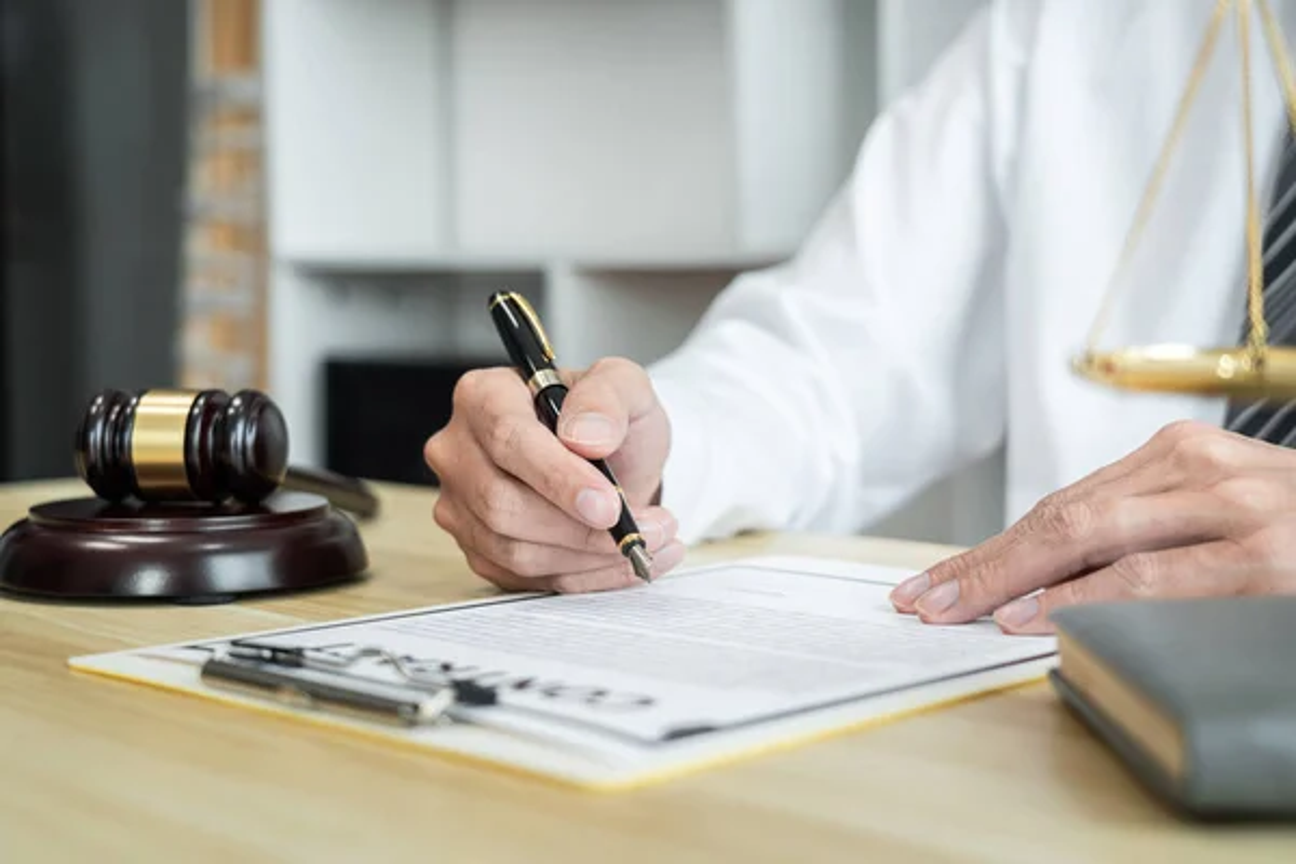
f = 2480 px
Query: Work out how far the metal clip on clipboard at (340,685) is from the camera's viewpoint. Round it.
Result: 0.75 m
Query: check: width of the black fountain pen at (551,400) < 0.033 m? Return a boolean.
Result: True
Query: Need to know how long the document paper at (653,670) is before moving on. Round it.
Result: 0.31 m
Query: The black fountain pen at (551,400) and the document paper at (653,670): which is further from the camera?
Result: The black fountain pen
